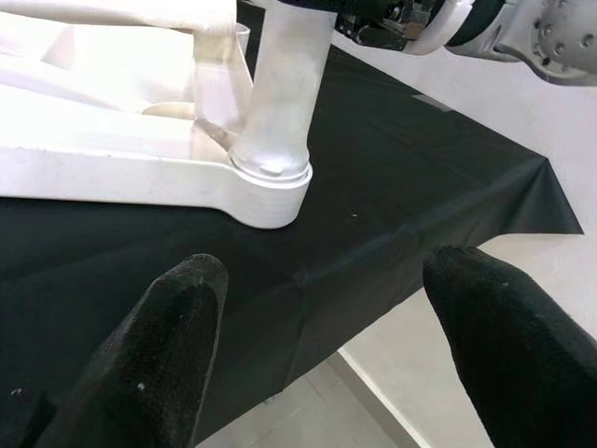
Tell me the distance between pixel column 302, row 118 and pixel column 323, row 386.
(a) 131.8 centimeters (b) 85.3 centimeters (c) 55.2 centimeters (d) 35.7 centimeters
(b) 85.3 centimeters
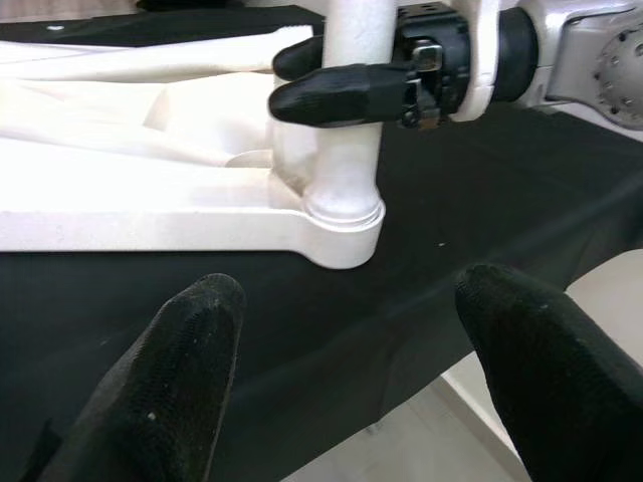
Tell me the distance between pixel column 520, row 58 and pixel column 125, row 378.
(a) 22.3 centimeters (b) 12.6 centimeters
(a) 22.3 centimeters
